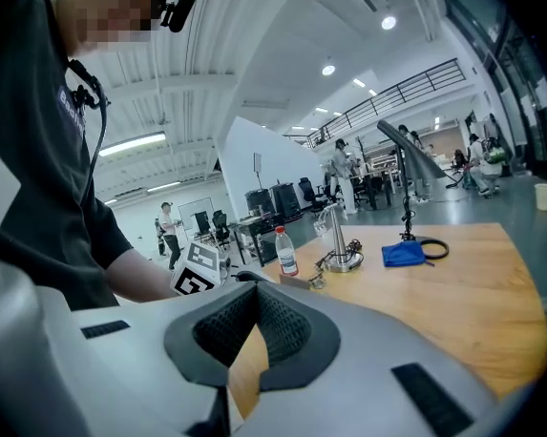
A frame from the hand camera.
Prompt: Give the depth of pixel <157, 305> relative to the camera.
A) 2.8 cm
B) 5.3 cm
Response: B)

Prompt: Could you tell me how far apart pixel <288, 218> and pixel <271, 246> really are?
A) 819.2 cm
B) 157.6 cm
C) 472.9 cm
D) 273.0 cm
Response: B)

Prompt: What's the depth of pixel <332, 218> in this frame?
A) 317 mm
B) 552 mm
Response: B)

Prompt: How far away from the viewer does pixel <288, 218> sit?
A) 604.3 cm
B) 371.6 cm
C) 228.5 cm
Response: B)

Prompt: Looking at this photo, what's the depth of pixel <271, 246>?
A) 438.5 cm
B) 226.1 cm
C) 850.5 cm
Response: B)

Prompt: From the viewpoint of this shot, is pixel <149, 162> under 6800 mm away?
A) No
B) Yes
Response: B)

